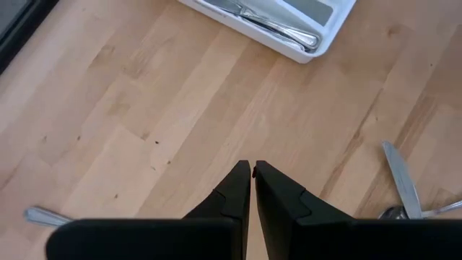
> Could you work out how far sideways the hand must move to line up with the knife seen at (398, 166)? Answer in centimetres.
right 19.7 cm
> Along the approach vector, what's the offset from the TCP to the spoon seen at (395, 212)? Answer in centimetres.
13.2 cm
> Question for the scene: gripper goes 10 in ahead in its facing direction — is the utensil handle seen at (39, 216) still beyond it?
nope
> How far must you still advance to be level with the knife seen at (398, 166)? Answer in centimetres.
16.2 cm
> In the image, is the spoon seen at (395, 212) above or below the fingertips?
below
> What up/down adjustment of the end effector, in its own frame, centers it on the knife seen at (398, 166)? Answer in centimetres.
down 8.4 cm
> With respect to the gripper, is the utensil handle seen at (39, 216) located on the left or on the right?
left
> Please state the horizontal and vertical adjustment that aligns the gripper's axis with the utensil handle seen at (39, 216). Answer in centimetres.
left 27.6 cm, down 16.2 cm
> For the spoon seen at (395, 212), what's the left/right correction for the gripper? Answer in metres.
right 0.184 m
